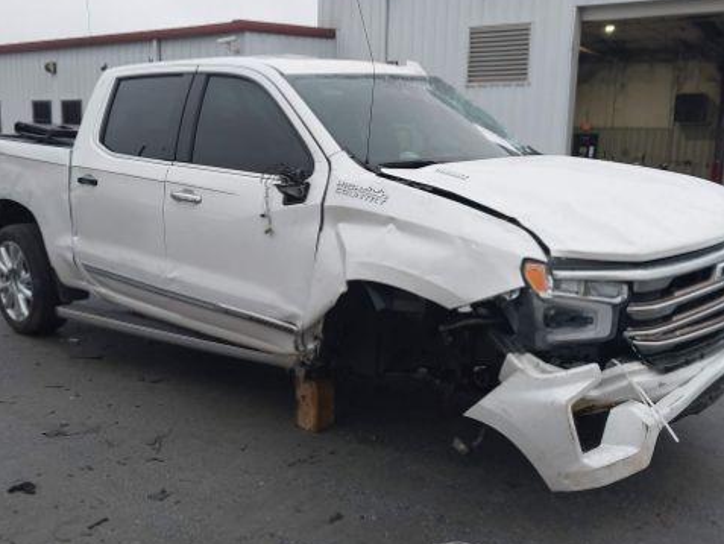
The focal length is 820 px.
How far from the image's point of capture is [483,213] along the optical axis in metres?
3.33

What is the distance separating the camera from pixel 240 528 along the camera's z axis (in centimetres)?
343

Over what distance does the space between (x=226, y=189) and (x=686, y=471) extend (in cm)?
278

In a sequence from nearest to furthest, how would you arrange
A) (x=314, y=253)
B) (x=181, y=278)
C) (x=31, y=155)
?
(x=314, y=253)
(x=181, y=278)
(x=31, y=155)

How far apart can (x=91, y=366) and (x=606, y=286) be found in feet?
12.7

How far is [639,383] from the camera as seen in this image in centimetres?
322

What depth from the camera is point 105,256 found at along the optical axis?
529 cm

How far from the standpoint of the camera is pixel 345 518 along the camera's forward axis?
11.5 feet

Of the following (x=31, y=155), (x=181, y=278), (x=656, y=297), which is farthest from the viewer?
(x=31, y=155)

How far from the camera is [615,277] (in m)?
3.12

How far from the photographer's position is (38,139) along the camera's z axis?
635 cm

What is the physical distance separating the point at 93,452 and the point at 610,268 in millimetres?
2758

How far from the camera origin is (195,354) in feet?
19.7

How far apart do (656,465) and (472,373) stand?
44.6 inches

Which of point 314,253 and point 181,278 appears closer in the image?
point 314,253

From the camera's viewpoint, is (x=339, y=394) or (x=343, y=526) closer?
(x=343, y=526)

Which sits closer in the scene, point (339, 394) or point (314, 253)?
point (314, 253)

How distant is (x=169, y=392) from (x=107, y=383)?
1.60 feet

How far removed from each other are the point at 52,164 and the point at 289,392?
2305 mm

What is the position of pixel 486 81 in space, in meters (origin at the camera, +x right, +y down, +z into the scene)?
(2.50, -3.82, 16.45)

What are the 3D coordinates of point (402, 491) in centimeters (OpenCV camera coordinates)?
(19, 102, 378)

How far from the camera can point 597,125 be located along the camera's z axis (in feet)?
83.4

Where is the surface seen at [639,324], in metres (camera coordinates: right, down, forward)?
(1.12, 0.21, 3.27)
